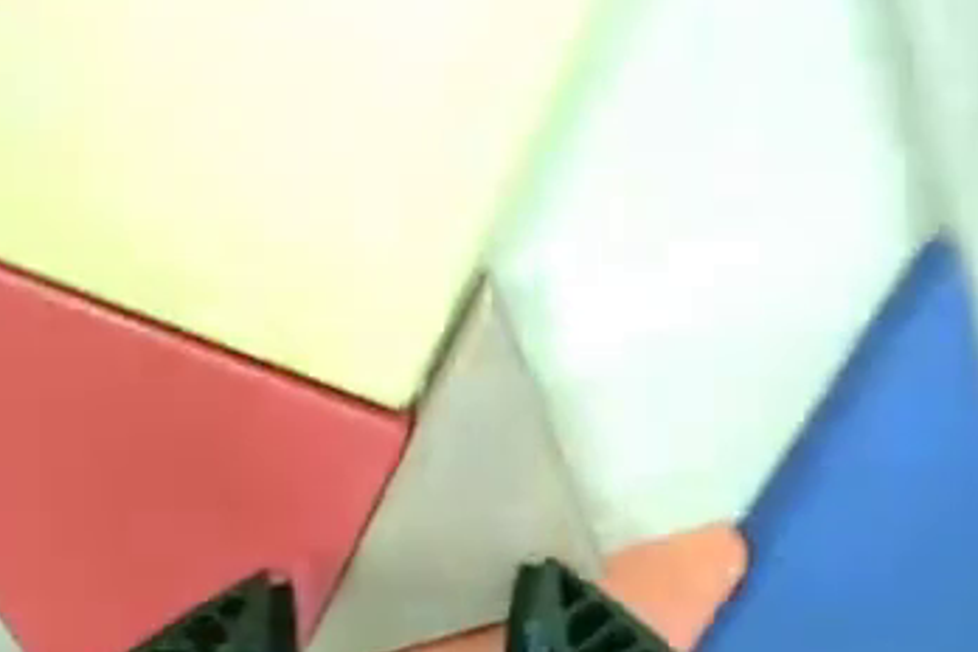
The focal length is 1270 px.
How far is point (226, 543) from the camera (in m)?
0.137
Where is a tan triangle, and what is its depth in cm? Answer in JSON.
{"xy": [476, 501], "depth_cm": 13.4}
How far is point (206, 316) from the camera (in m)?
0.125
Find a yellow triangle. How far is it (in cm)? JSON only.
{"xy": [240, 108], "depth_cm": 11.4}
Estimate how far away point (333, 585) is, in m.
0.140
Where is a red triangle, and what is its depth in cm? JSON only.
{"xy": [108, 465], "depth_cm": 13.3}
